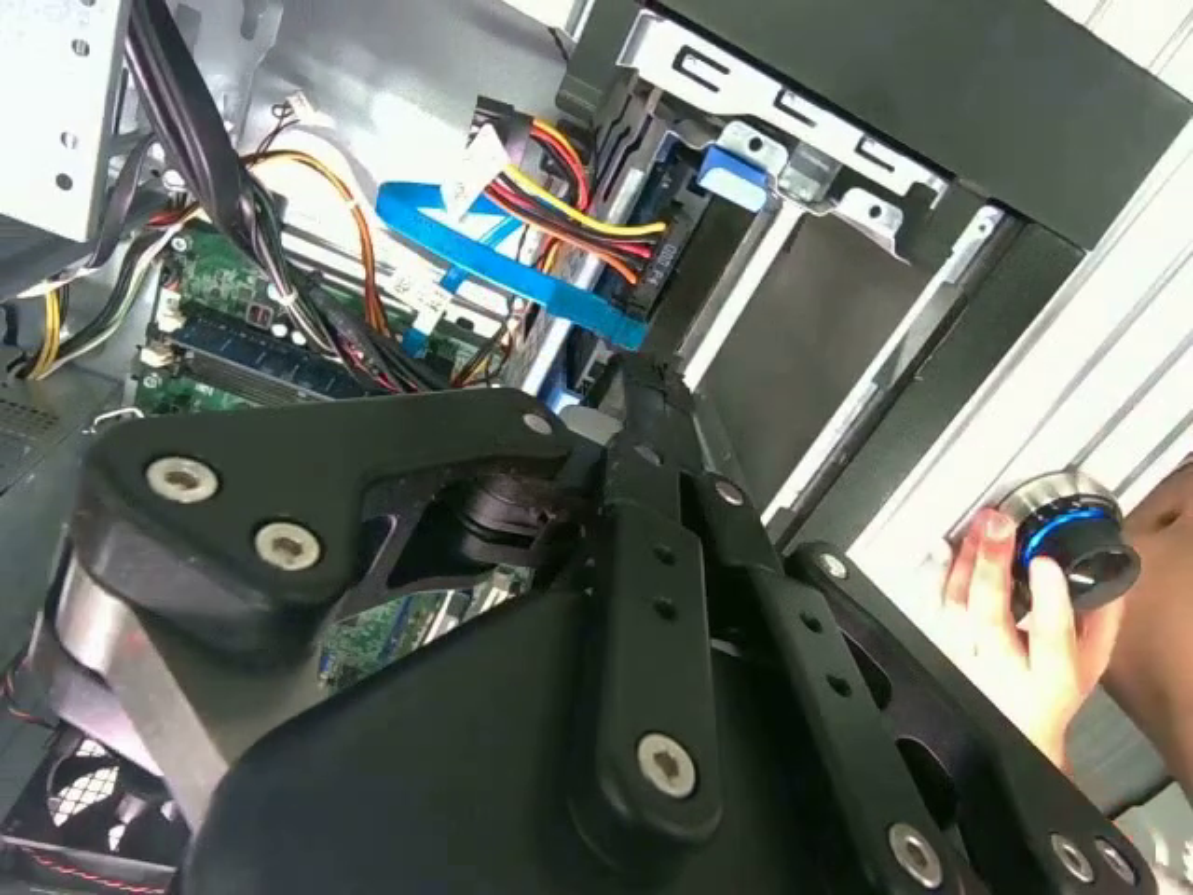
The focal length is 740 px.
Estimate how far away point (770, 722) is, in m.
0.083
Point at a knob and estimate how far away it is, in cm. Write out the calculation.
Location: (1067, 517)
Opposite edges: (1060, 472), (1081, 610)
Apparent size = sqrt((1081 - 1060)**2 + (610 - 472)**2) = 140 px
Actual size ~ 7.8 cm
Distance = focal length * actual size / apparent size = 740 * 7.8 / 140 = 41.2 cm
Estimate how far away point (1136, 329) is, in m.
0.382
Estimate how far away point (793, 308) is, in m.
0.298
